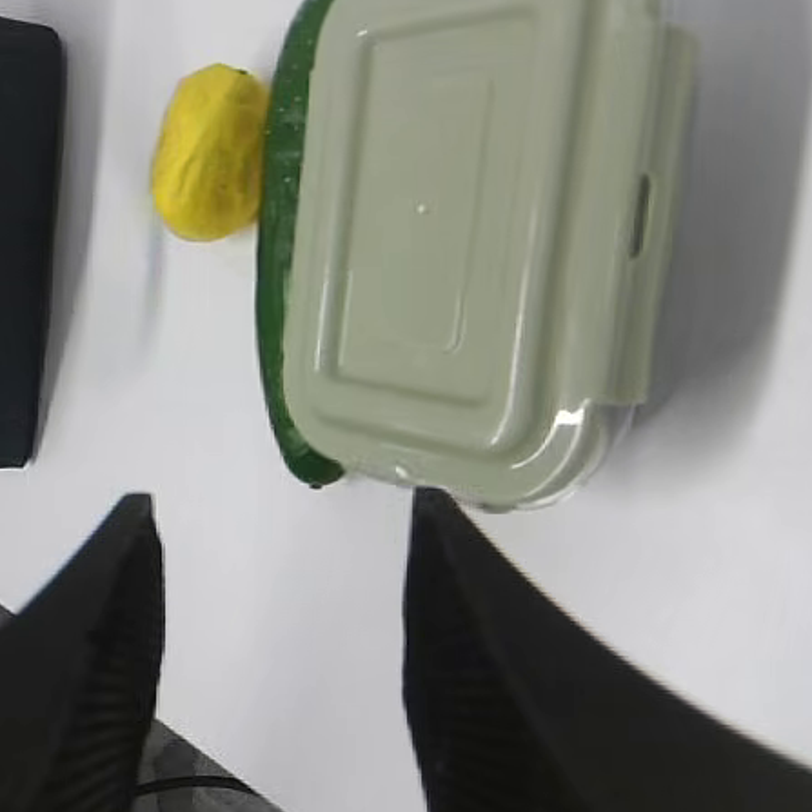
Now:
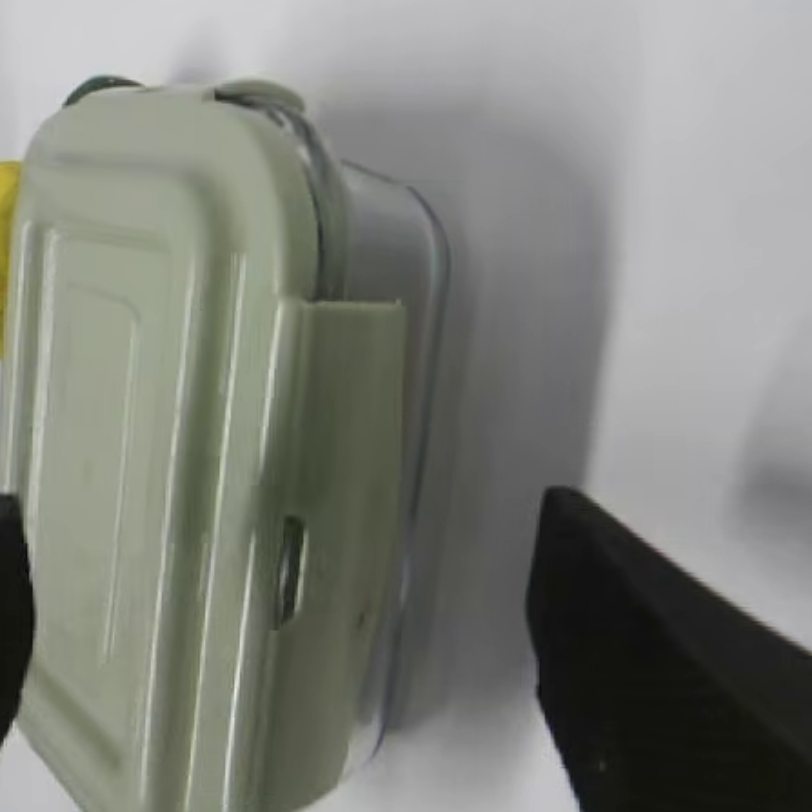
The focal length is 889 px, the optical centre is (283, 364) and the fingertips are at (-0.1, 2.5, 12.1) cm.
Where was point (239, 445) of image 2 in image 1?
[612, 125]
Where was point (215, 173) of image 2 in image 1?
out of view
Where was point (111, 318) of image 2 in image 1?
[460, 85]
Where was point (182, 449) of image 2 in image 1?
[557, 143]
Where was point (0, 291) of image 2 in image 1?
[223, 166]
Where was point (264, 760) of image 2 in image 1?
[619, 358]
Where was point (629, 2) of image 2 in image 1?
out of view
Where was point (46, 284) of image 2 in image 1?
[373, 84]
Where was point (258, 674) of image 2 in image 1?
[619, 293]
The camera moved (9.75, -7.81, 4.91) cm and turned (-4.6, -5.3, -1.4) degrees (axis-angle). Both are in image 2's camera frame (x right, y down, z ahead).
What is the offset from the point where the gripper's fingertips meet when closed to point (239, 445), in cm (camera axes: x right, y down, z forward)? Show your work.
In image 1: (612, 125)
Lens distortion: small
With the camera's turn undone = (612, 125) rotated by (4.6, 5.3, 1.4) degrees = (726, 45)
Shift in x = 726 - 239 = 487 px
Pixels from centre = 726 - 283 = 443 px
Depth = (focal length * move right - pixels from centre * move ahead) / shift = (889 * 9.75 - 443 * 4.91) / 487 = (8667.75 - 2175.13) / 487 = 6492.62 / 487 = 13.3 cm
Right of the camera = (x - centre x) * depth / focal length = (239 - 283) * 13.3 / 889 = -0.7 cm
Down from the camera = (y - centre y) * depth / focal length = (445 - 364) * 13.3 / 889 = 1.2 cm
Offset = (right, down, depth) - fingertips = (-0.7, 1.2, 13.3) - (-0.1, 2.5, 12.1) = (-0.6, -1.3, 1.2) cm
Would the fingertips close on that exact spot? no
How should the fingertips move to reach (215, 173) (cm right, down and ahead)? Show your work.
In image 1: out of view, so can't triangulate
Estimated depth ~ 14.0 cm
Right of the camera = (x - centre x) * depth / focal length = (215 - 283) * 14.0 / 889 = -1.1 cm
Down from the camera = (y - centre y) * depth / focal length = (173 - 364) * 14.0 / 889 = -3.0 cm
Offset = (right, down, depth) - fingertips = (-1.1, -3.0, 14.0) - (-0.1, 2.5, 12.1) = (-1.0, -5.5, 1.9) cm
Would the fingertips close on that exact spot? no
